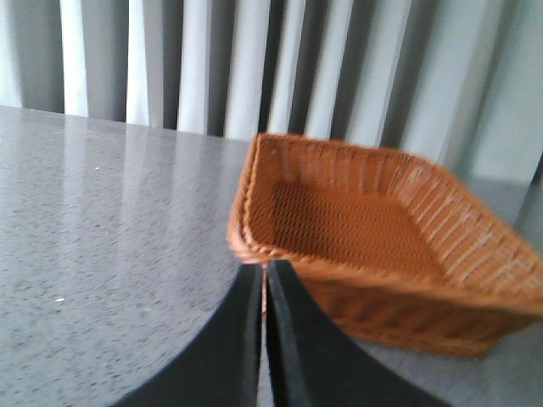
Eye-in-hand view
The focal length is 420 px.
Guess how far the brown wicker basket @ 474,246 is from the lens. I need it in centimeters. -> Relative to the camera, the brown wicker basket @ 474,246 sits at a depth of 38.6 centimeters.
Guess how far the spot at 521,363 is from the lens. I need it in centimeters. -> Relative to the camera, the spot at 521,363 sits at a depth of 31.5 centimeters.
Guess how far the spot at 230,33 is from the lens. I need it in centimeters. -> Relative to the camera, the spot at 230,33 sits at a depth of 74.7 centimeters.
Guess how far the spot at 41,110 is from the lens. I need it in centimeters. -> Relative to the camera, the spot at 41,110 sits at a depth of 74.5 centimeters.
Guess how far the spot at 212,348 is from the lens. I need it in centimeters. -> Relative to the camera, the spot at 212,348 sits at a depth of 7.2 centimeters.
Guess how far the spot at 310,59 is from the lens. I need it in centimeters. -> Relative to the camera, the spot at 310,59 sits at a depth of 74.8 centimeters.
